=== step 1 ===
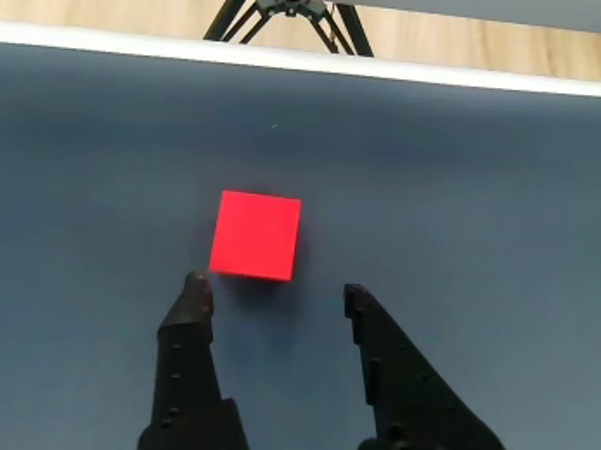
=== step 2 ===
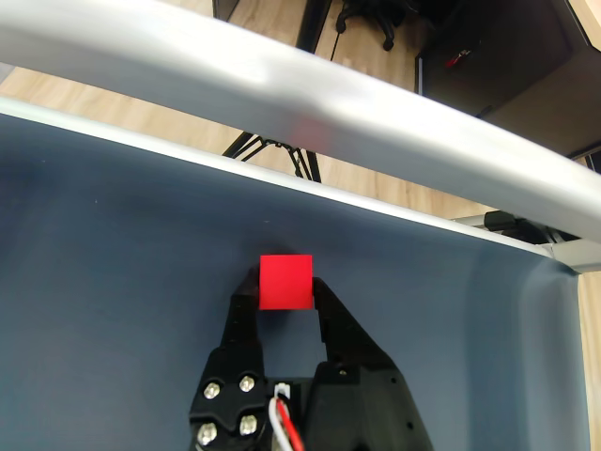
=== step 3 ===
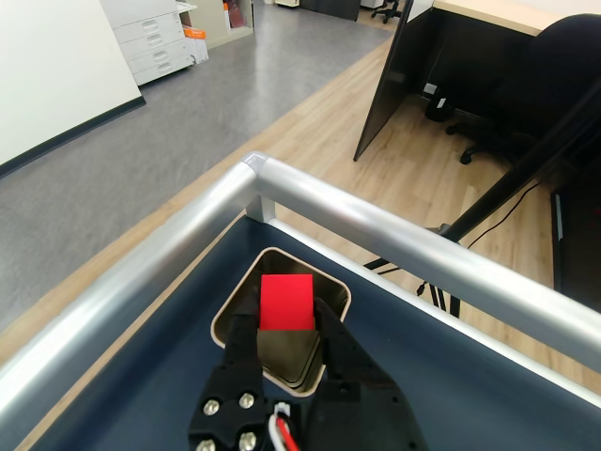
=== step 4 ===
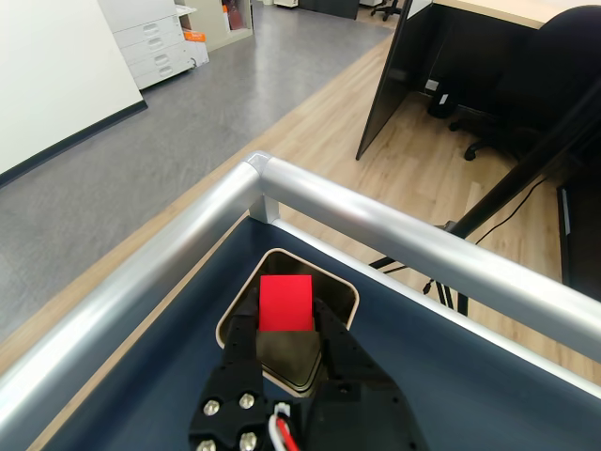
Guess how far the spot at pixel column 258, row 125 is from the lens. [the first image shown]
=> 18.6 cm.
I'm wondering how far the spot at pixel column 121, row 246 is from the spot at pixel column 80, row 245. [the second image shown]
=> 2.2 cm.
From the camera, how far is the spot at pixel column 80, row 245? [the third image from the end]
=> 13.5 cm.
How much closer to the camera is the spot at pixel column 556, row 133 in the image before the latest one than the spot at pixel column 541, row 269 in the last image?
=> 66.5 cm.
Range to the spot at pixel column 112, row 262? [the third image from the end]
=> 13.7 cm.
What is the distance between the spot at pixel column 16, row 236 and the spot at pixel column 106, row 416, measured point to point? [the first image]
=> 7.8 cm.
